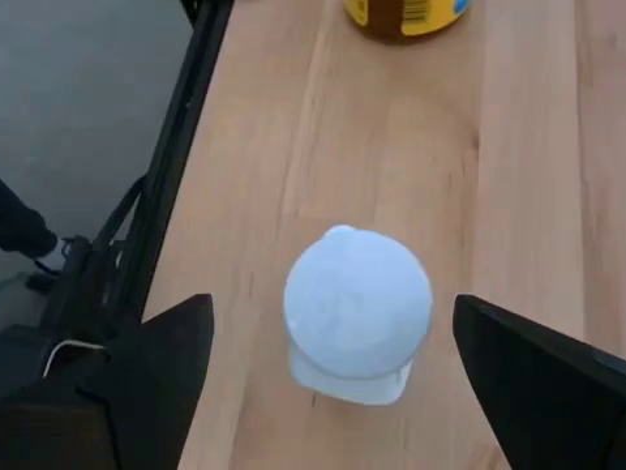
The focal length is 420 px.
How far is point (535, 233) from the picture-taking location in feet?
0.645

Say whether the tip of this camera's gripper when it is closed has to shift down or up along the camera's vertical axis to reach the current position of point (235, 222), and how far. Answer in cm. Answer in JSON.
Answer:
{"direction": "up", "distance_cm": 2.6}

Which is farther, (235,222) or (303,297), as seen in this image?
(235,222)

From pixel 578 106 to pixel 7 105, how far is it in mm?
1674

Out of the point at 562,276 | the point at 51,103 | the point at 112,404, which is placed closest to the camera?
the point at 112,404

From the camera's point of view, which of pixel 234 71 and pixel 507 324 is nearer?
pixel 507 324

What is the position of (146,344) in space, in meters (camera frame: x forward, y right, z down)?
(0.074, -0.030, 0.019)

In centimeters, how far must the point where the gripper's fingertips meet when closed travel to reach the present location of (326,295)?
0.5

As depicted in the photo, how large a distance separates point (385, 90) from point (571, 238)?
0.386 ft

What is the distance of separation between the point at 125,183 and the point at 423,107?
3.765 feet

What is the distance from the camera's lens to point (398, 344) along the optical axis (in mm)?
107

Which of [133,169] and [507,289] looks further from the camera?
[133,169]

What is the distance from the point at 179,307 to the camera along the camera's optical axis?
0.309 ft

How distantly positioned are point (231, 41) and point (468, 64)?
0.456ft

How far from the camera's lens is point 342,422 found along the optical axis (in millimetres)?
177

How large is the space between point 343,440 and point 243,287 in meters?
0.080

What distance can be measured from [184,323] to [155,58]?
1.494 m

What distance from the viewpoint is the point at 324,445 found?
0.174 m

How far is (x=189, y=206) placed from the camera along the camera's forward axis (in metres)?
0.220

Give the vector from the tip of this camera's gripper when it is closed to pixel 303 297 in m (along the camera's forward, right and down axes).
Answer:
(0.004, -0.009, -0.003)

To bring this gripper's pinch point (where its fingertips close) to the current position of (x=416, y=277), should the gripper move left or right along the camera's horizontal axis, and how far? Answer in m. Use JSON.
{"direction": "right", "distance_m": 0.021}

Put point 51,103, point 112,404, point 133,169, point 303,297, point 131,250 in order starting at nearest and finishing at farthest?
point 112,404, point 303,297, point 131,250, point 133,169, point 51,103

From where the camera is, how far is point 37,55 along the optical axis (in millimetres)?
1439

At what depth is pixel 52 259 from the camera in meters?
0.991

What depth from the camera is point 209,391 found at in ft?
0.612

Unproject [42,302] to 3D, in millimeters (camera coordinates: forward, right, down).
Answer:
(1018, -672, 167)

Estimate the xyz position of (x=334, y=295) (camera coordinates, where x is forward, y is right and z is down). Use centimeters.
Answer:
(11.2, 0.6, 1.6)
